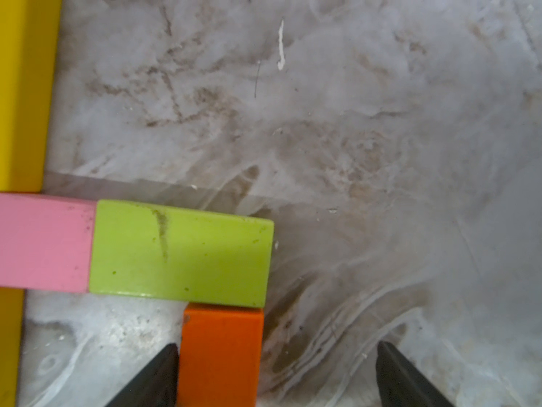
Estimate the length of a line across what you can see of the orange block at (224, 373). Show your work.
Real span: about 2.8 cm
Edge pixels: (179, 369), (257, 376)
Span in pixels = sqrt((257 - 179)^2 + (376 - 369)^2) = 78 px
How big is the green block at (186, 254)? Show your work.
Real span: about 5.9 cm
Edge pixels: (93, 245), (269, 262)
Span in pixels = sqrt((269 - 93)^2 + (262 - 245)^2) = 177 px
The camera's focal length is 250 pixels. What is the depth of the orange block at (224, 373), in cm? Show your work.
Depth = focal length * real span / span in pixels = 250 * 2.8 / 78 = 9.0 cm
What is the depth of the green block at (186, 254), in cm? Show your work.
Depth = focal length * real span / span in pixels = 250 * 5.9 / 177 = 8.3 cm
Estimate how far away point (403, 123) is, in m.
0.108
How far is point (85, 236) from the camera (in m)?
0.081
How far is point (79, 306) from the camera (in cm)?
9.5
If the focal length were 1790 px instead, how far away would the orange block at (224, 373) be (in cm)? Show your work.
Depth = focal length * real span / span in pixels = 1790 * 2.8 / 78 = 64.3 cm
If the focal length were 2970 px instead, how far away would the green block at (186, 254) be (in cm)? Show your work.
Depth = focal length * real span / span in pixels = 2970 * 5.9 / 177 = 99.0 cm
